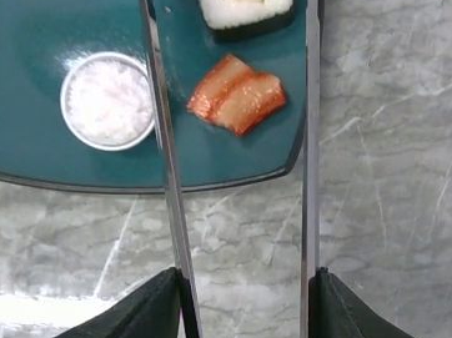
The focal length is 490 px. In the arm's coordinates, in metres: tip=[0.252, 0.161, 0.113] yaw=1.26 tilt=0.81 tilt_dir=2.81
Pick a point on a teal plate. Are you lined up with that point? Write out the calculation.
Teal plate: pixel (14, 1)
Going straight down, the gripper lands at: (250, 245)
Gap right in the picture ≈ -0.108 m
Gap up in the picture ≈ 0.115 m
Picture right, in the arm's axes = (cos(yaw), sin(yaw)) = (cos(1.26), sin(1.26)) = (0.306, 0.952)
Picture up, in the arm's axes = (-sin(yaw), cos(yaw)) = (-0.952, 0.306)
Move = gap right × picture right + gap up × picture up = -0.108 × (0.306, 0.952) + 0.115 × (-0.952, 0.306) = (-0.143, -0.068) m
Target = tip + move = (0.252, 0.161) + (-0.143, -0.068) = (0.109, 0.093) m
Distance to move = √((-0.143)² + (-0.068)²) = 0.158 m
Lined up (within 0.02 m)? 0.158 ≥ 0.02, so no
